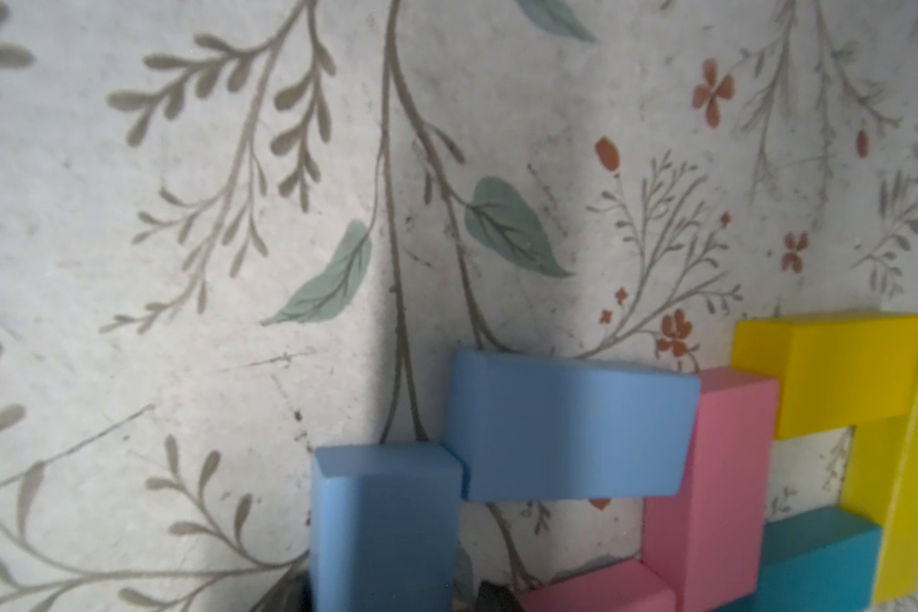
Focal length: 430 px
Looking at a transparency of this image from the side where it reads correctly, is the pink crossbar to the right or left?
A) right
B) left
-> A
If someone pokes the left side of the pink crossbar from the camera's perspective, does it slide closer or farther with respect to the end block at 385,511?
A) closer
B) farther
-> B
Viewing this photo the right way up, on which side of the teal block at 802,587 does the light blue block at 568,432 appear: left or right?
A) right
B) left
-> B
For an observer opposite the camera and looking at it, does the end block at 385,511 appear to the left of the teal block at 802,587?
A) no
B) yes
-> A
